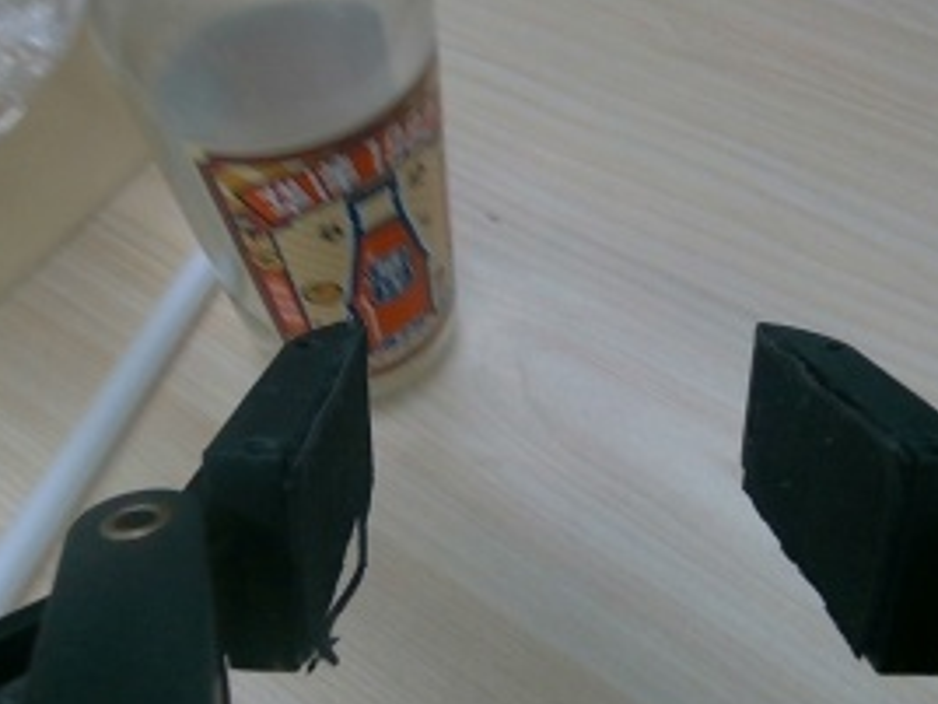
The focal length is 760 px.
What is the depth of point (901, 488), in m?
0.07
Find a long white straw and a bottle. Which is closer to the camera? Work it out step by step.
Long white straw: pixel (43, 520), depth ≈ 20.7 cm
Bottle: pixel (264, 29), depth ≈ 13.4 cm
Comparison: 13.4 < 20.7
Answer: bottle
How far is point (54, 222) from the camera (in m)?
0.25
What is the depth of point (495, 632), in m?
0.20
